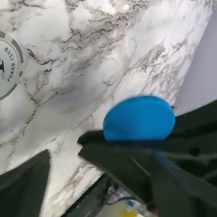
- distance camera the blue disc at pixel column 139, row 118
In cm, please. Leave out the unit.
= 15.2
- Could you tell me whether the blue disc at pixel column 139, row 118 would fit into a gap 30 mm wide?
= No
